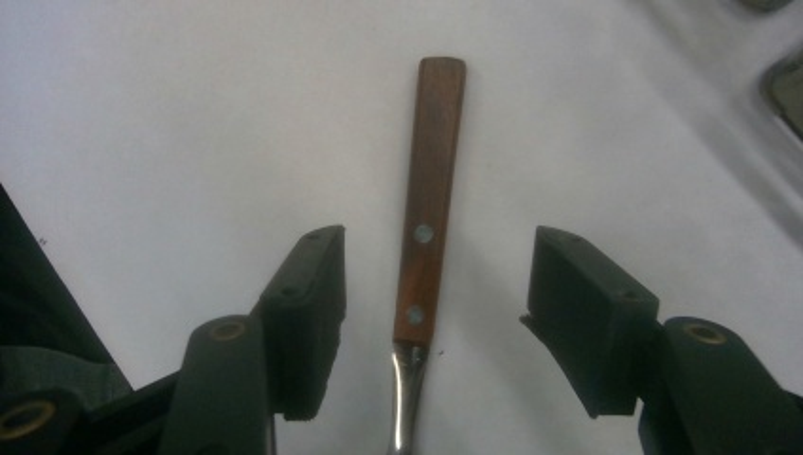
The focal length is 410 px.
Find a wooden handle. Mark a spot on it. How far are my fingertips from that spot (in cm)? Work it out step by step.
Where the fingertips would meet: at (433, 259), depth ~ 11.2 cm
Wooden handle: at (442, 71), depth ~ 14.4 cm
Forward = object depth - fingertip depth = 14.4 - 11.2 = 3.2 cm
Right of the fingertips ~ 0.6 cm
Down from the fingertips ~ -6.4 cm
Total distance = sqrt(forward**2 + right**2 + down**2) = sqrt(3.2**2 + 0.6**2 + (-6.4)**2) = 7.2 cm
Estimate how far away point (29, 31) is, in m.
0.17
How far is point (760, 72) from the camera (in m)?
0.14
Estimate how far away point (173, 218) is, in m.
0.16
